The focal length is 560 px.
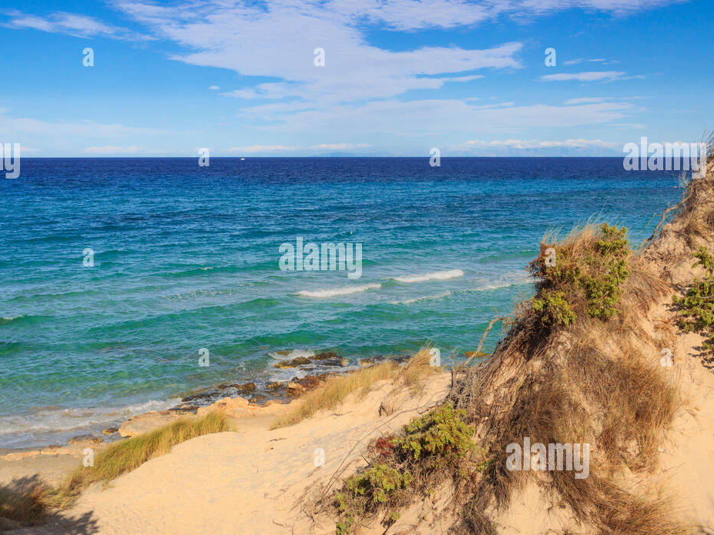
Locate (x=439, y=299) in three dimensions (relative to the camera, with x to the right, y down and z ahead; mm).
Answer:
(3655, 1471, 25491)

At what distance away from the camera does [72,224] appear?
46356mm

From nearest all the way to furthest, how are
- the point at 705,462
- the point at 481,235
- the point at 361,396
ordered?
the point at 705,462 < the point at 361,396 < the point at 481,235

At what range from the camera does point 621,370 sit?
7.54 m

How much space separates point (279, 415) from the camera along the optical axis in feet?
46.8

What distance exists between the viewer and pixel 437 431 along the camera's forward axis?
760 centimetres

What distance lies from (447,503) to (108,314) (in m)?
19.6

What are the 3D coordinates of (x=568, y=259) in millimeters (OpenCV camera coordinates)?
(3017, -101, 8326)

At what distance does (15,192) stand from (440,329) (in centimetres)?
6966

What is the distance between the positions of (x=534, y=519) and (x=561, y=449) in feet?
2.96

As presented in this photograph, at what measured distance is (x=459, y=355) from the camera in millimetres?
18314

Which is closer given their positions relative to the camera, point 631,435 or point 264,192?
point 631,435

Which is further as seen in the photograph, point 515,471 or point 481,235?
point 481,235

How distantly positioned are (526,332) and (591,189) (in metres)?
80.2

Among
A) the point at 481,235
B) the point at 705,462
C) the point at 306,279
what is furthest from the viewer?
the point at 481,235

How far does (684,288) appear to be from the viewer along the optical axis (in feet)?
29.5

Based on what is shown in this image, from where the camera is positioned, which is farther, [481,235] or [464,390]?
[481,235]

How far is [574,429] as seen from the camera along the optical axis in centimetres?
712

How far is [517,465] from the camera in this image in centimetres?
704

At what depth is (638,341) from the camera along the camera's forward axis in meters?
8.05

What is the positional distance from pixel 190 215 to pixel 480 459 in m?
50.3

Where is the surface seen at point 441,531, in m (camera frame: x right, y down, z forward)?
(1.06, 3.33, 7.03)

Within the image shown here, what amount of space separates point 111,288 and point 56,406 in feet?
40.3
